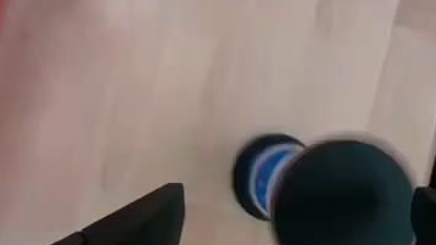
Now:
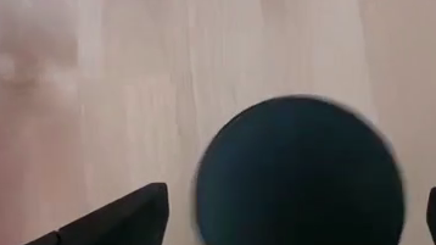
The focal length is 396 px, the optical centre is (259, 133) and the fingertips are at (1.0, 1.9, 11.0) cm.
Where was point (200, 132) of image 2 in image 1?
[224, 102]
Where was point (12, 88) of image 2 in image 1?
out of view
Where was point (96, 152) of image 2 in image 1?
[124, 81]
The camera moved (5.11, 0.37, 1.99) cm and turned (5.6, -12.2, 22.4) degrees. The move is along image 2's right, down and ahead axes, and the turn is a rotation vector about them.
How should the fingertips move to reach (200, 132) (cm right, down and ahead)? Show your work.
Match in image 1: (224, 102)
Lens distortion: small
With the camera's turn undone = (224, 102) rotated by (-5.6, 12.2, -22.4) degrees = (305, 139)
Disparity in x = 305 - 200 = 105 px
Pixels from centre = 305 - 259 = 46 px
Depth = (focal length * move right - pixels from centre * move ahead) / disparity = (396 * 5.11 - 46 * 1.99) / 105 = (2023.56 - 91.54) / 105 = 1932.02 / 105 = 18.4 cm
Right of the camera = (x - centre x) * depth / focal length = (200 - 259) * 18.4 / 396 = -2.7 cm
Down from the camera = (y - centre y) * depth / focal length = (132 - 133) * 18.4 / 396 = 0.0 cm
Offset = (right, down, depth) - fingertips = (-2.7, 0.0, 18.4) - (1.0, 1.9, 11.0) = (-3.7, -1.9, 7.4) cm
Would the fingertips close on that exact spot? no
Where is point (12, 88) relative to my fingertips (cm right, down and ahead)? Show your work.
Match in image 1: out of view, so can't triangulate
Depth ≈ 19.3 cm
Right of the camera ≈ -12.2 cm
Down from the camera ≈ -2.2 cm
Offset = (right, down, depth) - fingertips = (-12.2, -2.2, 19.3) - (1.0, 1.9, 11.0) = (-13.2, -4.1, 8.3) cm
Would the fingertips close on that exact spot? no
